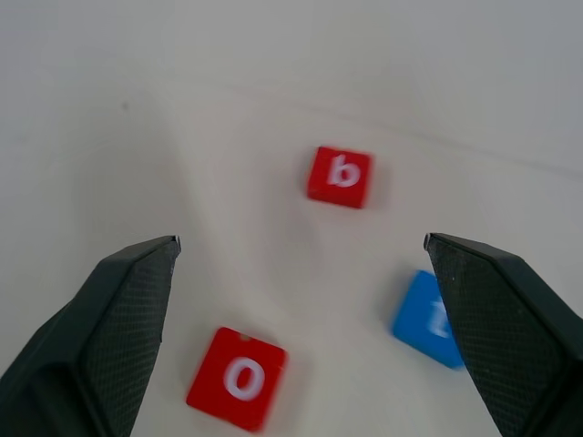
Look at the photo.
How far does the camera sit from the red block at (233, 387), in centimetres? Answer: approx. 13.2 cm
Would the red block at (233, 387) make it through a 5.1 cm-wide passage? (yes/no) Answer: yes
